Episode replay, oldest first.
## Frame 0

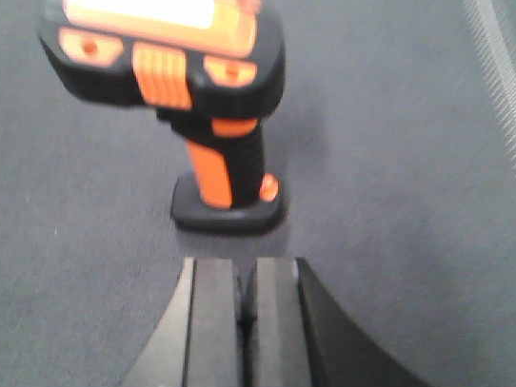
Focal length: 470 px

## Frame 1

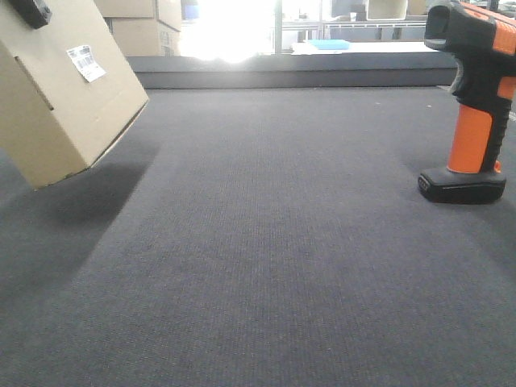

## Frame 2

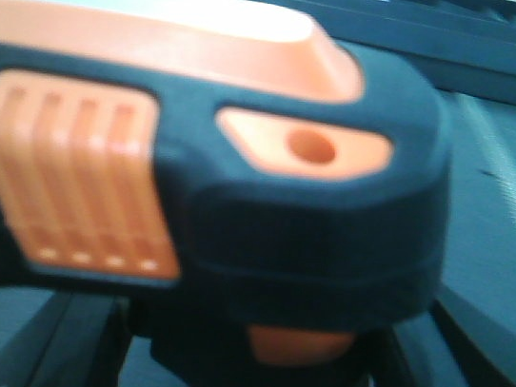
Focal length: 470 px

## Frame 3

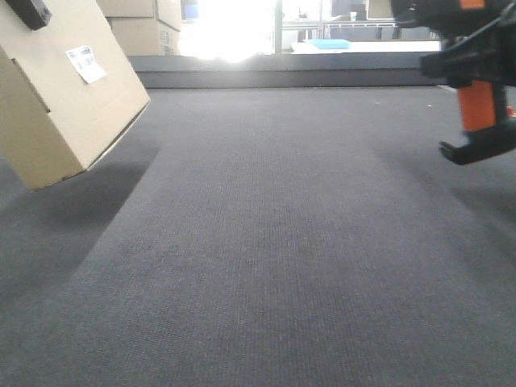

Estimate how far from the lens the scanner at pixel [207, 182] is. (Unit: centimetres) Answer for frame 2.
Around 4.9 cm.

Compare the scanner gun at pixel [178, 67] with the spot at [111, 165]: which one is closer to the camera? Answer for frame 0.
The scanner gun at pixel [178, 67] is in front.

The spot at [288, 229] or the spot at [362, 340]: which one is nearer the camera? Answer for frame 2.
The spot at [288, 229] is in front.

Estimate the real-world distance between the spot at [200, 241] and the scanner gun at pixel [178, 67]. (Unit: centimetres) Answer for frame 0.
The distance is about 17.4 cm.

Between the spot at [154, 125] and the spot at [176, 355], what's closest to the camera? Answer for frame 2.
That's the spot at [154, 125].

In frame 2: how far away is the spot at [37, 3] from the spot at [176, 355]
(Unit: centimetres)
Just about 6.1 cm.

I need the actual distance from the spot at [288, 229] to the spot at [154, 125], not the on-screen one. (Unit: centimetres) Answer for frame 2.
Roughly 1.8 cm in a straight line.

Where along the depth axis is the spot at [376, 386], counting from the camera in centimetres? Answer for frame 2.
It's 9.0 cm away.

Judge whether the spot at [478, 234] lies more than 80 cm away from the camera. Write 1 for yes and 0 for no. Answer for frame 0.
0

